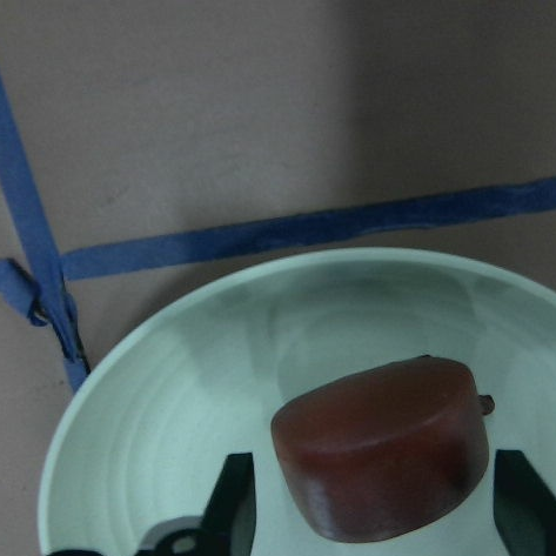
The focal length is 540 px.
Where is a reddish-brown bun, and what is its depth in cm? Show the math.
Location: (382, 447)
Opposite edges: (362, 371), (421, 526)
Size in the image = √((421 - 362)² + (526 - 371)²) = 166 px
True size ≈ 4.6 cm
Depth = focal length × true size / size in the image = 540 × 4.6 / 166 = 15.0 cm
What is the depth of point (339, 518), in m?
0.147
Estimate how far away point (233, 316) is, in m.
0.160
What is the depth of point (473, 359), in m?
0.176
